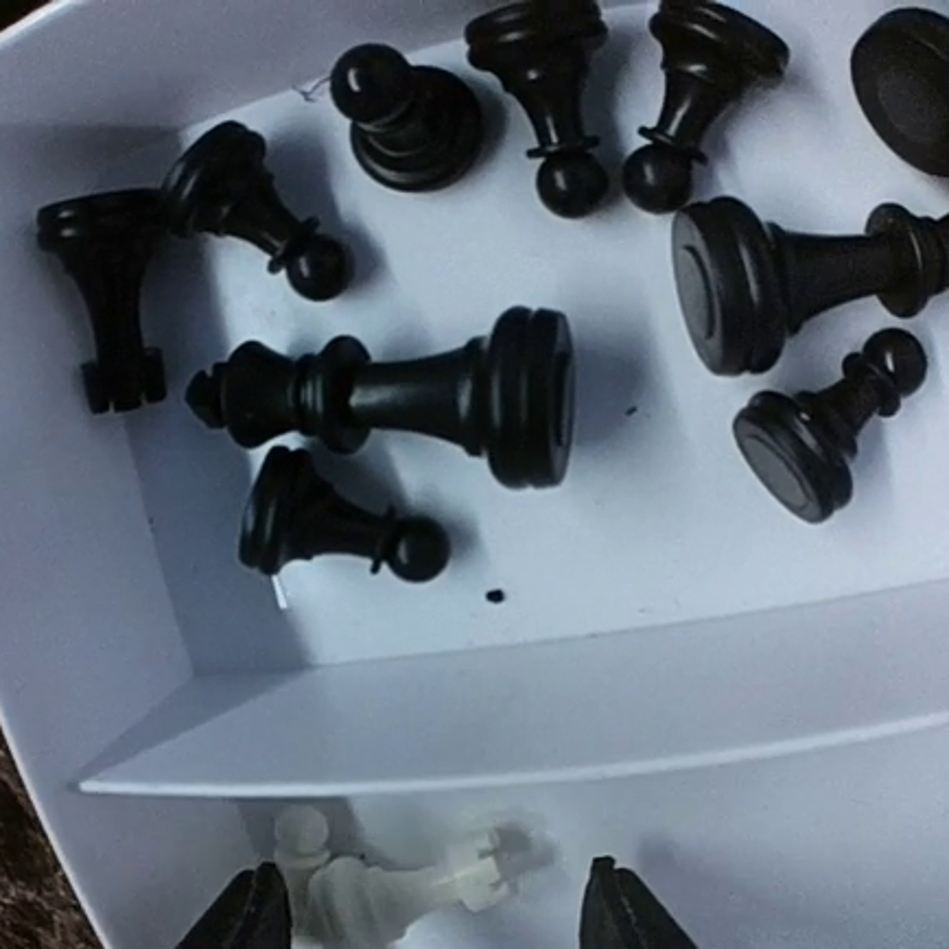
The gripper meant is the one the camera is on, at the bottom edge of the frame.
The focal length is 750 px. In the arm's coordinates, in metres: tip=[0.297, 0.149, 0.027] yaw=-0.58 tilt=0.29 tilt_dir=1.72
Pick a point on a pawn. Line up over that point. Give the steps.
Pawn: pixel (217, 191)
Spot straight below the gripper: (446, 871)
Error right in the image: about -0.026 m
Error up in the image: about 0.092 m
Image right, in the arm's axes = (cos(yaw), sin(yaw)) = (cos(-0.58), sin(-0.58)) = (0.836, -0.548)
Image up, in the arm's axes = (-sin(yaw), cos(yaw)) = (0.548, 0.836)
Move = error right * image right + error up * image up = -0.026 * (0.836, -0.548) + 0.092 * (0.548, 0.836) = (0.029, 0.091) m
Target = tip + move = (0.297, 0.149) + (0.029, 0.091) = (0.326, 0.240) m
Distance to move = sqrt(0.029^2 + 0.091^2) = 0.096 m
Lined up to begin with (within 0.02 m)? 0.096 >= 0.02, so no
